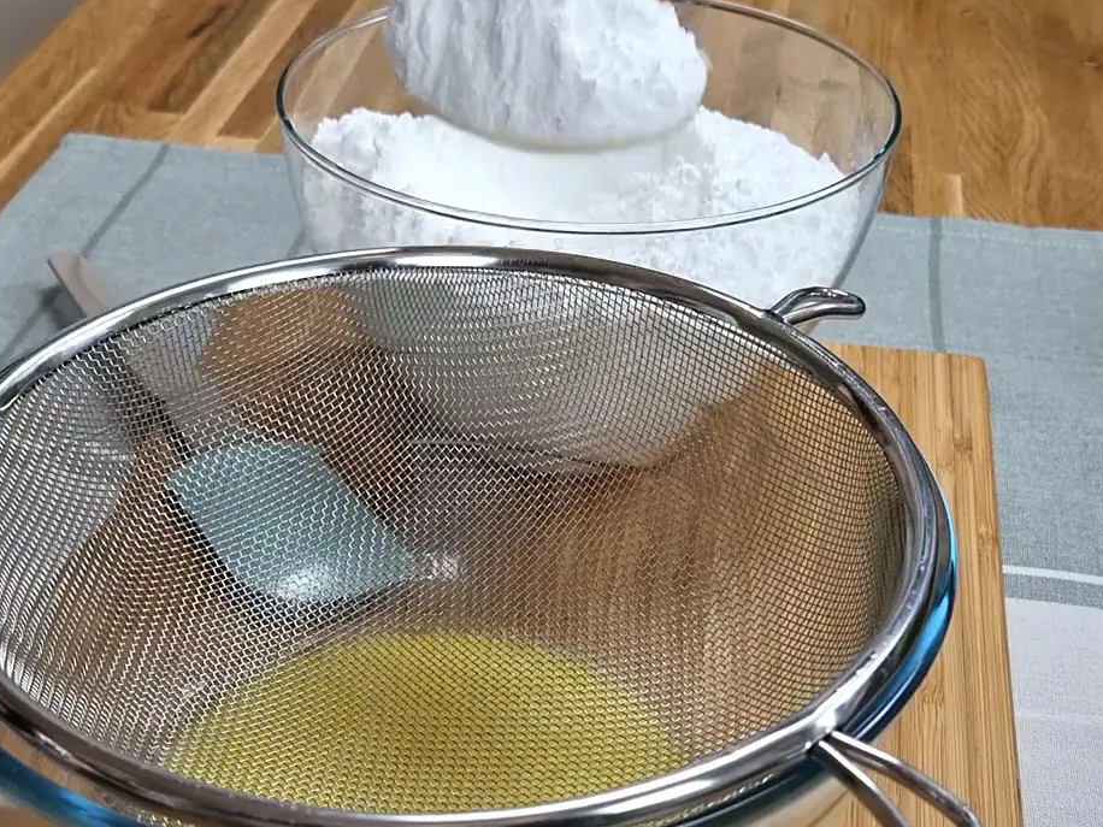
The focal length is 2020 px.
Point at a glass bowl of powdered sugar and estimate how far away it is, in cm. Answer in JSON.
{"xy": [609, 201], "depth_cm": 62.7}
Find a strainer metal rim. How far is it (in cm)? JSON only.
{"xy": [432, 823], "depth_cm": 37.7}
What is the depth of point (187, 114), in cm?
89.4
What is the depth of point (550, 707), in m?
0.509
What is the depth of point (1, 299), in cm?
75.0
